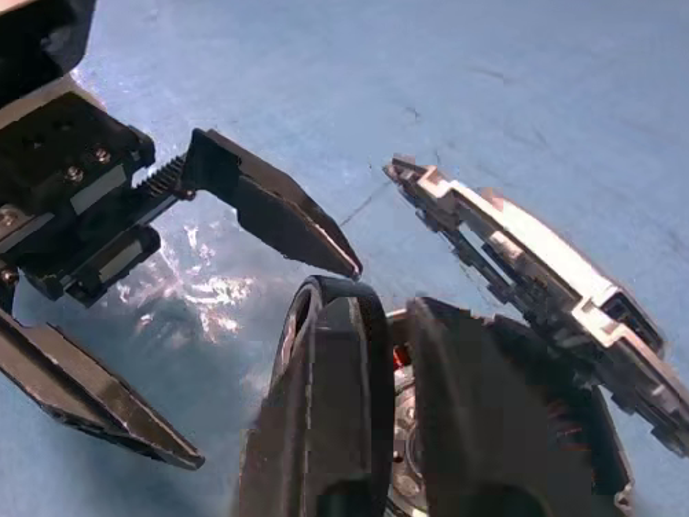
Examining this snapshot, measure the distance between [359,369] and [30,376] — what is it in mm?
96

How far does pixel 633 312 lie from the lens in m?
0.101

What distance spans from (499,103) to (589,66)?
0.069 m

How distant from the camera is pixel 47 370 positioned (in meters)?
0.131

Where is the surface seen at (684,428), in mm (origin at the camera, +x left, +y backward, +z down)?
(-60, -99, 30)

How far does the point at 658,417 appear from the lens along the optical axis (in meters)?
0.099

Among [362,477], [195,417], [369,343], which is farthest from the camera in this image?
[195,417]

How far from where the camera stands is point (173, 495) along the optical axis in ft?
0.632

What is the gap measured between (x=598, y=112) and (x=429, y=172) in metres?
0.237

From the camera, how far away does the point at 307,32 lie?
0.417 m

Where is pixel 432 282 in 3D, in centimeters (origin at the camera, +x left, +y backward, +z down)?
(-3.9, -24.5, 1.1)

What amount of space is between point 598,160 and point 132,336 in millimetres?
249

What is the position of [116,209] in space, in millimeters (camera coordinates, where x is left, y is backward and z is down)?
(75, -176, -16)

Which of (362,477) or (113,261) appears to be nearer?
(362,477)

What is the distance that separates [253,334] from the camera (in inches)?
9.35

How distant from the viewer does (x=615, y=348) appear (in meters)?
0.095

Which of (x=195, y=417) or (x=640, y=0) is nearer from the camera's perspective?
(x=195, y=417)

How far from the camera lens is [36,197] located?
0.139m

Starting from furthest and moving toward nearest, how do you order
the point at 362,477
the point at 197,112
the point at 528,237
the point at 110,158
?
the point at 197,112 → the point at 110,158 → the point at 528,237 → the point at 362,477

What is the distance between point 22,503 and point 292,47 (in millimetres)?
335

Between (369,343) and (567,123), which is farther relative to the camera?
(567,123)

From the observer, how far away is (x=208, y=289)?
0.841 ft

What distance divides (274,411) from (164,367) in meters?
0.174
